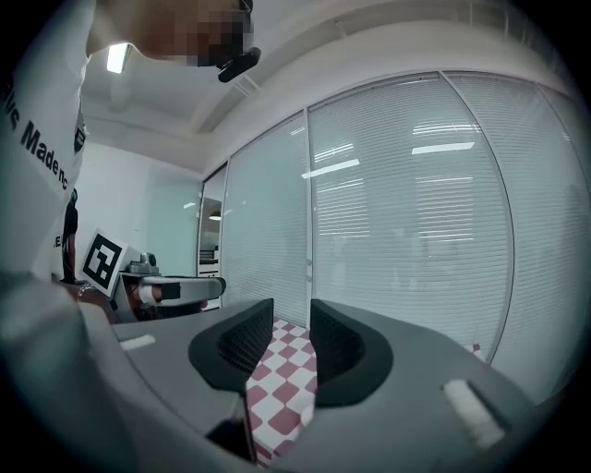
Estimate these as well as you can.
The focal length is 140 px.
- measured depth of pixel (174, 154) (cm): 177.4
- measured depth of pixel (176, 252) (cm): 175.4
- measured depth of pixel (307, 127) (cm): 90.3
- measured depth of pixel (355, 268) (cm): 67.6
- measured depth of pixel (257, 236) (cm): 110.8
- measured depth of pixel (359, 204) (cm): 69.2
